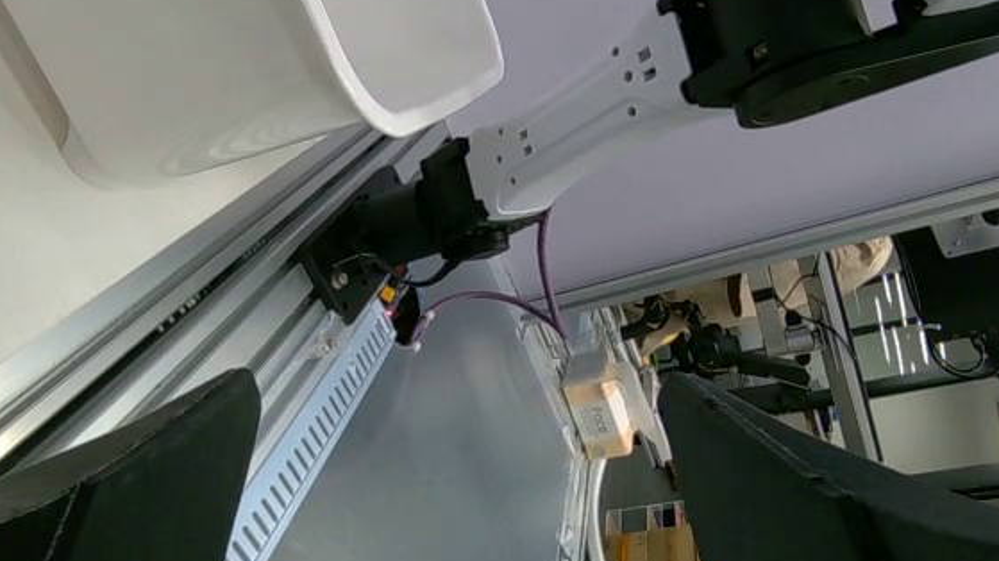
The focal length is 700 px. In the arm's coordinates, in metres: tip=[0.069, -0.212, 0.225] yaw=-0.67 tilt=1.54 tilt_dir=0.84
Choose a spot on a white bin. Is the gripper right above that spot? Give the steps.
White bin: at (249, 6)
Going straight down, the gripper lands: left of the image
Gap right in the image ≈ -0.025 m (measured parallel to the ground, though from here the point appears right of the landing spot)
Gap up in the image ≈ 0.170 m
Image right, in the arm's axes = (cos(yaw), sin(yaw)) = (cos(-0.67), sin(-0.67)) = (0.784, -0.621)
Image up, in the arm's axes = (-sin(yaw), cos(yaw)) = (0.621, 0.784)
Move = gap right × image right + gap up × image up = -0.025 × (0.784, -0.621) + 0.170 × (0.621, 0.784) = (0.086, 0.149) m
Target = tip + move = (0.069, -0.212) + (0.086, 0.149) = (0.155, -0.063) m
Distance to move = √(0.086² + 0.149²) = 0.172 m
Lined up (within 0.02 m)? 0.172 ≥ 0.02, so no
